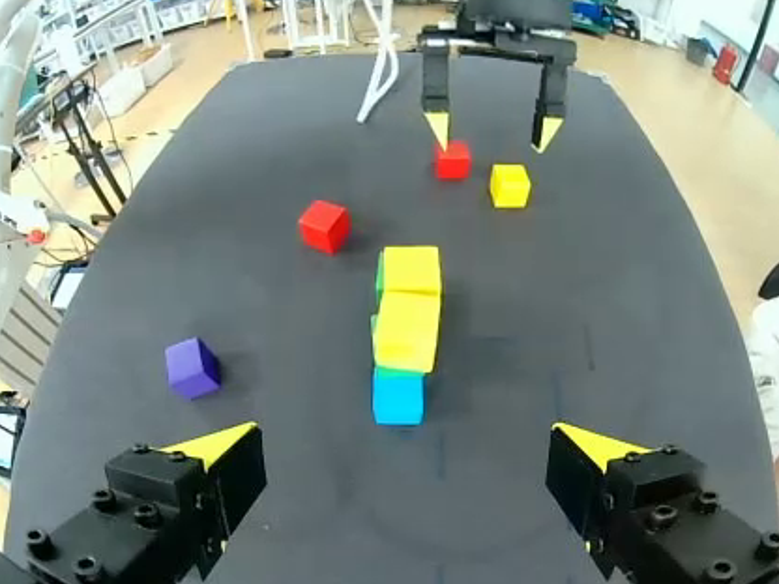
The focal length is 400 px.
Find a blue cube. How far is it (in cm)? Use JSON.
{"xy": [397, 394], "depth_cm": 23.2}
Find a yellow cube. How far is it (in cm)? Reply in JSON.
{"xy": [411, 315], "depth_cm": 19.7}
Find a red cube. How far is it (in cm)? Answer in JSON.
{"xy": [323, 221], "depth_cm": 31.5}
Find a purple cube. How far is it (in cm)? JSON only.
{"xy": [193, 375], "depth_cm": 23.2}
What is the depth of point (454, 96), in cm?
50.0
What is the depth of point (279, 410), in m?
0.253
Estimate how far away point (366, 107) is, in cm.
46.6
